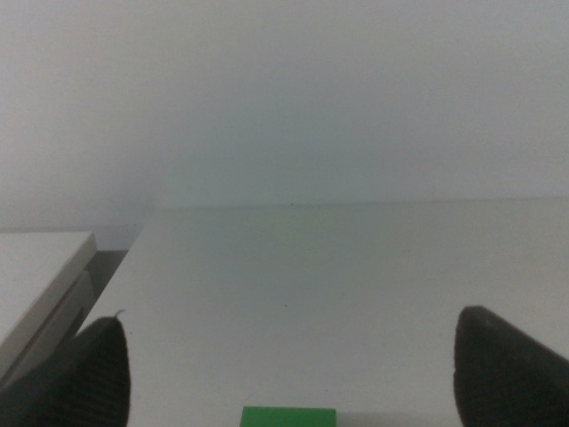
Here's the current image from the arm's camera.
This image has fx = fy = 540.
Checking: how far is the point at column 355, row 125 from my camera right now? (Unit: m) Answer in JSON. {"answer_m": 0.616}
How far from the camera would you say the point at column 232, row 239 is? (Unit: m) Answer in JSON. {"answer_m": 0.592}
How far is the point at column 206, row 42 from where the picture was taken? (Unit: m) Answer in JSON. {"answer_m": 0.581}
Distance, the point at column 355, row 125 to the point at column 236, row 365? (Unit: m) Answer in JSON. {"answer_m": 0.326}
